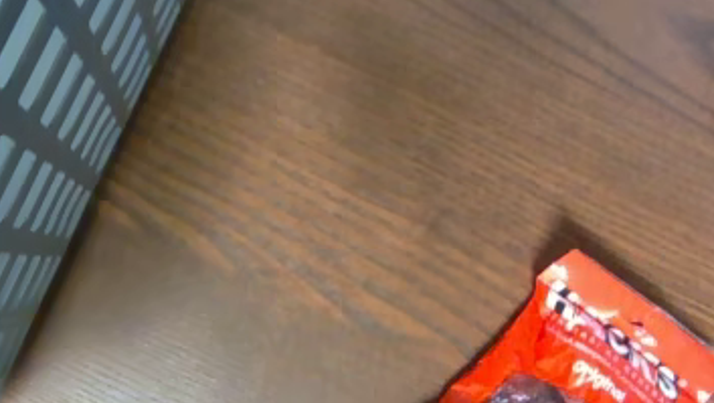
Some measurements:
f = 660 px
### dist the spot at pixel [288, 181] to the spot at pixel [87, 132] in mm? No need to be exact. Use a full sentence.
In the real scene, the spot at pixel [288, 181] and the spot at pixel [87, 132] are separated by 138 mm, point to point.

### Depth estimate for the spot at pixel [136, 227], please. Use mm. No need to be exact. Use a full sentence.
The camera sees the spot at pixel [136, 227] at a depth of 369 mm.

### Tell which is farther away: the spot at pixel [87, 132] or the spot at pixel [172, 92]. Use a full sentence.
Comparing the spot at pixel [172, 92] and the spot at pixel [87, 132], the more distant object is the spot at pixel [172, 92].

### Looking at this photo, what's the depth of the spot at pixel [348, 51] in mm? No need to be exact. Use a full sentence.
From the viewpoint of this photo, the spot at pixel [348, 51] is 402 mm away.

### How much distance separates the camera from the spot at pixel [85, 314] in mm? No need to be exact. Use a full sentence.
The z-distance from the camera to the spot at pixel [85, 314] is 358 mm.

### What is the Euclidean distance between the spot at pixel [172, 92] and the spot at pixel [136, 227] in mm? No need to be exact. Use a full sentence.
The actual distance between the spot at pixel [172, 92] and the spot at pixel [136, 227] is close to 83 mm.

### How far back from the lens is the spot at pixel [350, 86] in mm? No need to be exact. Use a full sentence.
Seen from the camera, the spot at pixel [350, 86] lies at a depth of 399 mm.

### what depth is the spot at pixel [288, 181] at
Use mm. No need to be exact. Use a full sentence.
From where the picture was taken, the spot at pixel [288, 181] is about 385 mm away.

